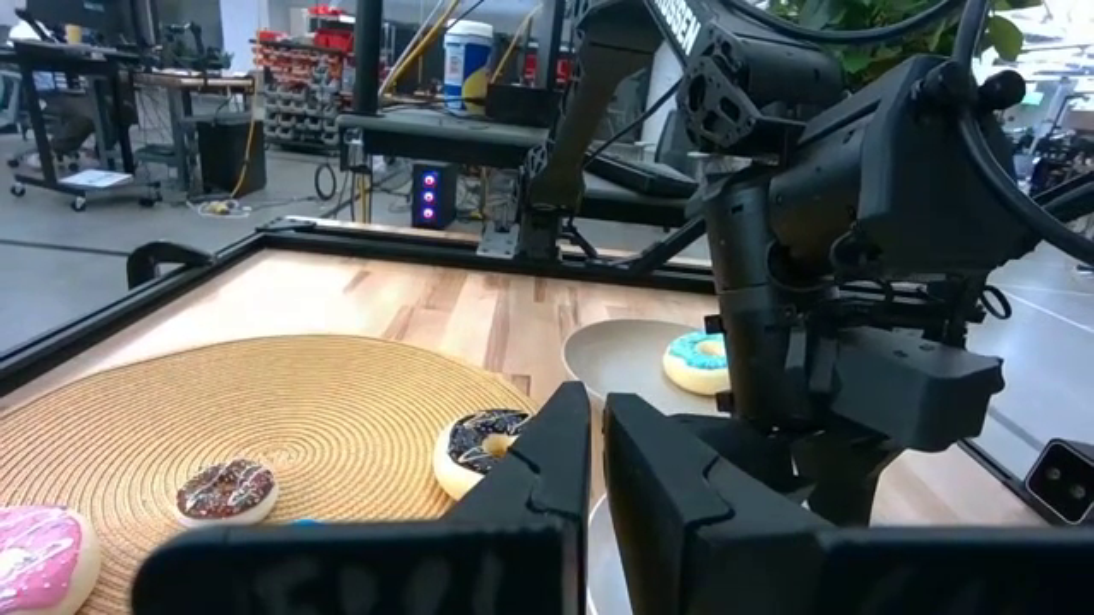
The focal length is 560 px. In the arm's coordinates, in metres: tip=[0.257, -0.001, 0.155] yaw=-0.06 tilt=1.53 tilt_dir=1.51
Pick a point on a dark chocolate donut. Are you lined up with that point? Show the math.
Dark chocolate donut: pixel (488, 424)
Spot straight below the gripper: below the picture
Error right in the picture: about -0.036 m
Error up in the picture: about 0.213 m
Picture right, in the arm's axes = (cos(yaw), sin(yaw)) = (cos(-0.06), sin(-0.06)) = (0.998, -0.060)
Picture up, in the arm's axes = (-sin(yaw), cos(yaw)) = (0.060, 0.998)
Move = error right * picture right + error up * picture up = -0.036 * (0.998, -0.060) + 0.213 * (0.060, 0.998) = (-0.023, 0.215) m
New position = tip + move = (0.257, -0.001) + (-0.023, 0.215) = (0.234, 0.214) m
Length of the move = sqrt((-0.023)^2 + 0.215^2) = 0.216 m
Lined up (within 0.02 m)? 0.216 >= 0.02, so no
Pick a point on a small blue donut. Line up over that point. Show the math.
Small blue donut: pixel (686, 344)
Spot straight below the gripper: below the picture
Error right in the picture: about 0.136 m
Error up in the picture: about 0.389 m
Picture right, in the arm's axes = (cos(yaw), sin(yaw)) = (cos(-0.06), sin(-0.06)) = (0.998, -0.060)
Picture up, in the arm's axes = (-sin(yaw), cos(yaw)) = (0.060, 0.998)
Move = error right * picture right + error up * picture up = 0.136 * (0.998, -0.060) + 0.389 * (0.060, 0.998) = (0.159, 0.380) m
New position = tip + move = (0.257, -0.001) + (0.159, 0.380) = (0.416, 0.379) m
Length of the move = sqrt(0.159^2 + 0.380^2) = 0.412 m
Lined up before moving (within 0.02 m)? 0.412 >= 0.02, so no
